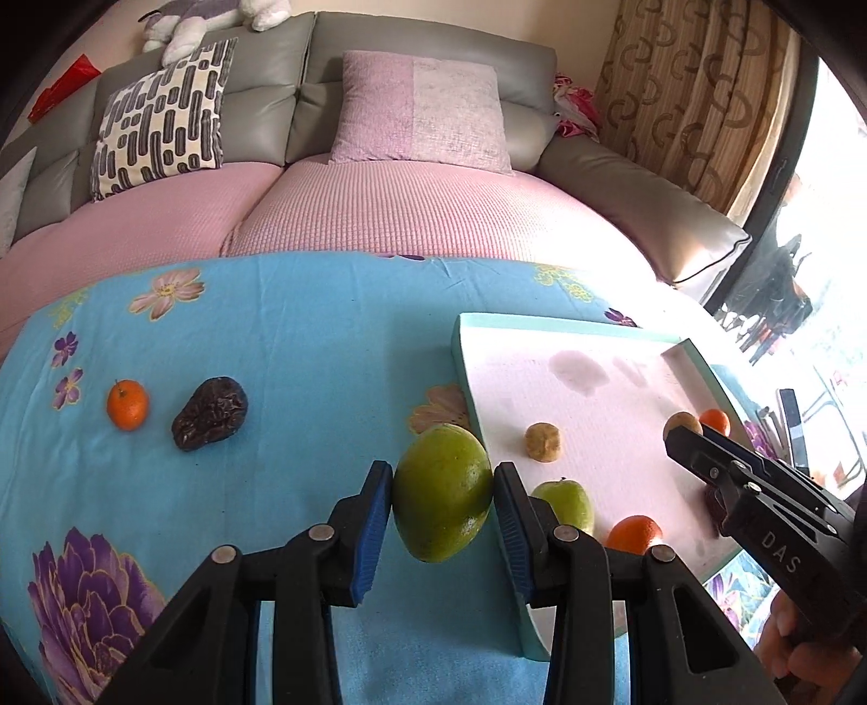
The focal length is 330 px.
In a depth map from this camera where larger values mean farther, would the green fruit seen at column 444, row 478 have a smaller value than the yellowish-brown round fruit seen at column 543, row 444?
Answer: yes
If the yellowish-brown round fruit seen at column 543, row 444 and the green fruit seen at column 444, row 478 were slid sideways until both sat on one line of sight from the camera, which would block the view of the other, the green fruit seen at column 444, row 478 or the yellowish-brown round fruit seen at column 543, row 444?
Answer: the green fruit
